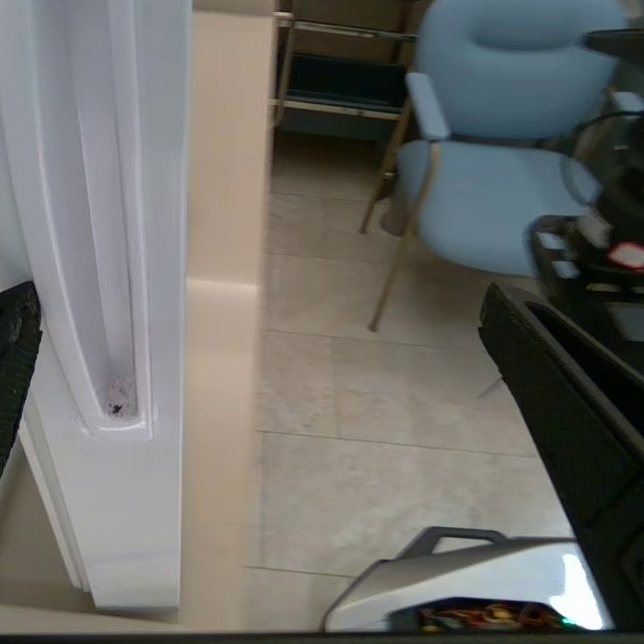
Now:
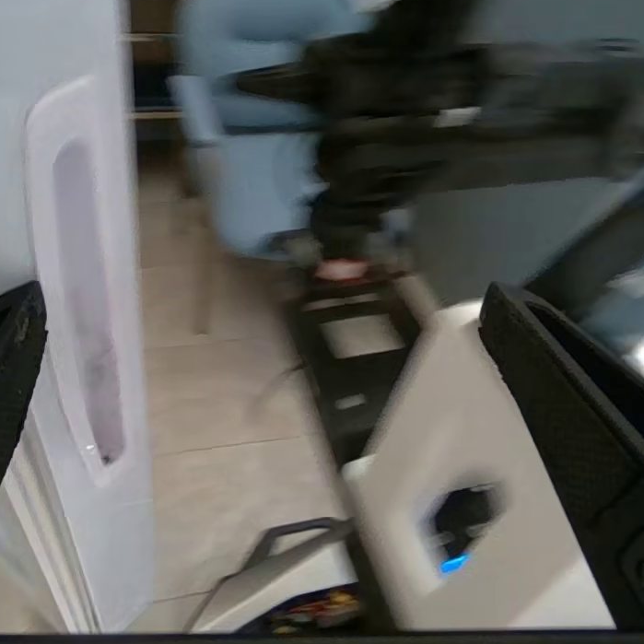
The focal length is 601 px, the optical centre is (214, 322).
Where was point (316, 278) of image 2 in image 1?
[603, 259]
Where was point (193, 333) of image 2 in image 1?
[366, 329]
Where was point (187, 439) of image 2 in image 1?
[346, 427]
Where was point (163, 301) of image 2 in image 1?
[339, 292]
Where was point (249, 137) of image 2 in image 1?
[463, 143]
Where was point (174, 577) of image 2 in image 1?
[316, 554]
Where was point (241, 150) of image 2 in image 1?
[455, 154]
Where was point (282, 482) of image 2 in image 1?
[436, 492]
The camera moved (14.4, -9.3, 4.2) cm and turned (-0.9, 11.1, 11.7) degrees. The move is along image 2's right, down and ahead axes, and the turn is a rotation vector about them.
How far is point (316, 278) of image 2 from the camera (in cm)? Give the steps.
In image 1: (603, 259)
Lens distortion: small
Corrected for the turn = (603, 259) rotated by (0.9, -11.1, -11.7) degrees = (437, 196)
Parallax in x = 437 - 316 = 121 px
Pixels from centre = 437 - 214 = 223 px
Depth = (focal length * move right - pixels from centre * move ahead) / parallax = (601 * 14.4 - 223 * 4.2) / 121 = (8654.4 - 936.6) / 121 = 7717.8 / 121 = 63.8 cm
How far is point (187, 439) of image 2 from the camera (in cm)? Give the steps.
In image 1: (346, 427)
Lens distortion: small
Corrected for the turn = (346, 427) rotated by (0.9, -11.1, -11.7) degrees = (245, 398)
Parallax in x = 245 - 187 = 58 px
Pixels from centre = 245 - 214 = 31 px
Depth = (focal length * move right - pixels from centre * move ahead) / parallax = (601 * 14.4 - 31 * 4.2) / 58 = (8654.4 - 130.2) / 58 = 8524.2 / 58 = 147.0 cm
